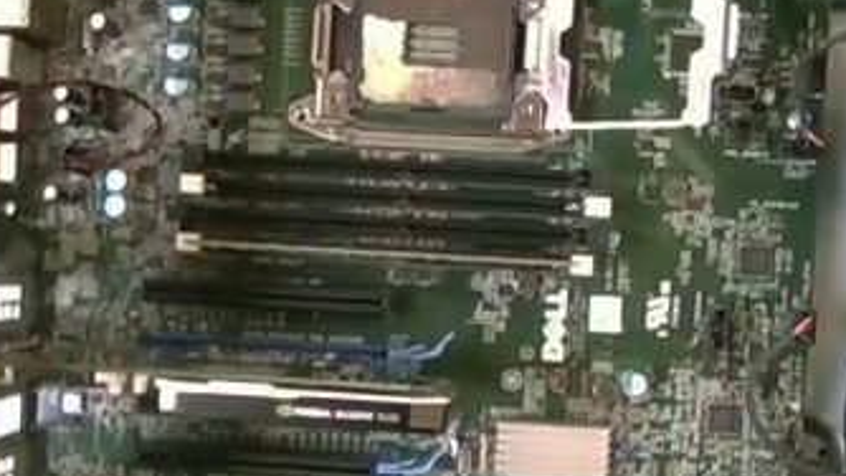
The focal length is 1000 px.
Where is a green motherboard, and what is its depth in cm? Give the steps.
Position in the image: (436, 178)
Opposite edges: (38, 215), (810, 238)
Span in the image = sqrt((810 - 38)^2 + (238 - 215)^2) = 772 px
Actual span: about 28.5 cm
Depth = focal length * actual span / span in the image = 1000 * 28.5 / 772 = 36.9 cm
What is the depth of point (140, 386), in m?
0.32
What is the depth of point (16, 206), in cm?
36.7
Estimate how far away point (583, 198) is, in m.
0.35
